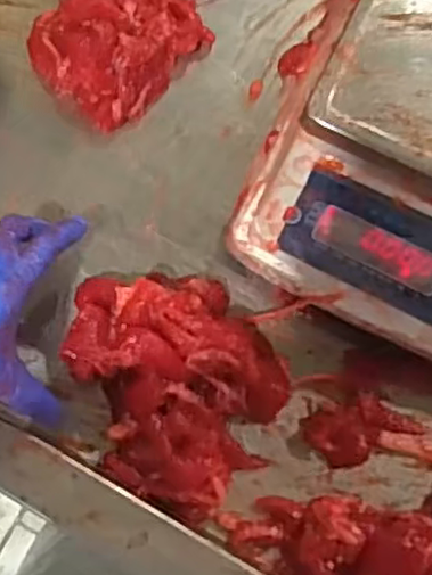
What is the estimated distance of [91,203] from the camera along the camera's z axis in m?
0.594

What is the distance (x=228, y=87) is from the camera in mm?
636

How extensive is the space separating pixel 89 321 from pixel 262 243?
0.131 meters

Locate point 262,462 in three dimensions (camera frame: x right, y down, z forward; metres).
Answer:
(0.031, 0.119, 0.551)

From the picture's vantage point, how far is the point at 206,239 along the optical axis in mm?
585

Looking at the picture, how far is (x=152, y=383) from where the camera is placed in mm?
515

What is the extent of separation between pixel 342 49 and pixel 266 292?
0.641ft

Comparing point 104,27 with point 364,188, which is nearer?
point 364,188

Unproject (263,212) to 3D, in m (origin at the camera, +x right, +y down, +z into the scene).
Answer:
(0.032, -0.052, 0.531)

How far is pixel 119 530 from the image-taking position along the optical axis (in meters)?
0.498

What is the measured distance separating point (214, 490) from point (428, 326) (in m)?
0.180

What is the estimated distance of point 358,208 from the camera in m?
0.507

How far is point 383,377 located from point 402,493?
0.080m

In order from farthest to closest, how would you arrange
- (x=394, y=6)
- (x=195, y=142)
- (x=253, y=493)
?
(x=195, y=142)
(x=253, y=493)
(x=394, y=6)

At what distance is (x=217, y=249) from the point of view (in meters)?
0.586

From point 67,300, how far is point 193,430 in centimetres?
13.2

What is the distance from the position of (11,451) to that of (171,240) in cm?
18.9

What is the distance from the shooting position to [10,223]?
0.505 metres

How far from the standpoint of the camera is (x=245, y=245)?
549 millimetres

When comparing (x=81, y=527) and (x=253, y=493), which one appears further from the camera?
(x=253, y=493)

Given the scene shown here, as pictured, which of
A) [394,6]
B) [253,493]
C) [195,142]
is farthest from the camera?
[195,142]

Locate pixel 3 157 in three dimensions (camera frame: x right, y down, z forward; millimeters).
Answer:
(-170, -104, 601)

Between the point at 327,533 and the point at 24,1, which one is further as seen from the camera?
the point at 24,1
